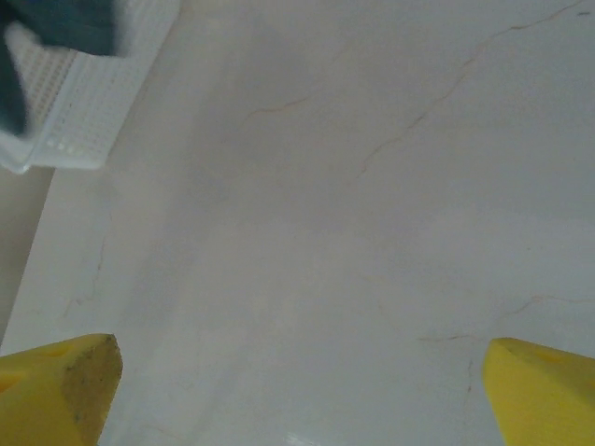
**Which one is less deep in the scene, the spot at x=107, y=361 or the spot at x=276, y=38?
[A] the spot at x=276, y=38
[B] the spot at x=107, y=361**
[B]

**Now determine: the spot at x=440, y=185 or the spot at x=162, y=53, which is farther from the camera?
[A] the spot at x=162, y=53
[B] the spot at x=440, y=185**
[A]

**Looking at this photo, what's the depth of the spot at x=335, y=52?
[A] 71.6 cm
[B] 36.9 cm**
[B]

